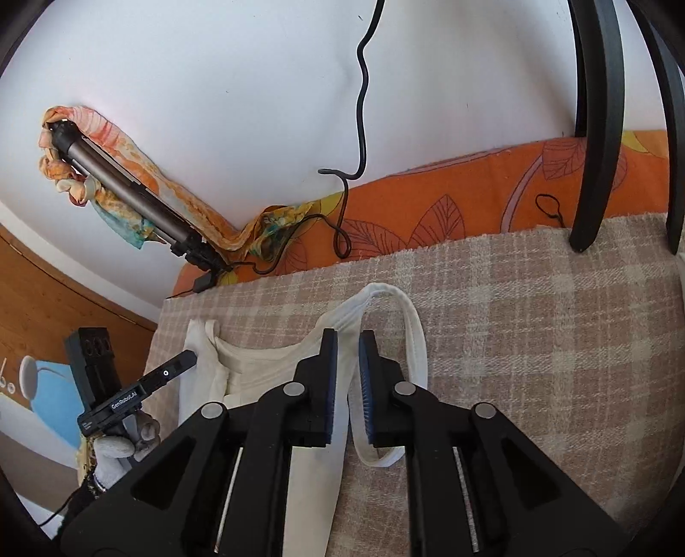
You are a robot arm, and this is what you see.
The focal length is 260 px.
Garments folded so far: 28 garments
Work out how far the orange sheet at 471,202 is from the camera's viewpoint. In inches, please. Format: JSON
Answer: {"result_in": 6}
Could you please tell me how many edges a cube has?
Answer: Twelve edges
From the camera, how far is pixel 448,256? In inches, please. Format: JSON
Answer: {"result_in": 6}
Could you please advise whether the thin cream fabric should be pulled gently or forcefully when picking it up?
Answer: Gently
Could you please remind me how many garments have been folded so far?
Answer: 28 garments
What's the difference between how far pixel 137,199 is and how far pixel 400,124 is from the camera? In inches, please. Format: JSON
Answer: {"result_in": 2}
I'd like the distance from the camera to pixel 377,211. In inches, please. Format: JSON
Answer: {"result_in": 8}
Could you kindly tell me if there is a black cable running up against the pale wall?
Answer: Yes, a black cable runs up against the wall.
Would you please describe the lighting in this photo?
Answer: Soft and fairly even
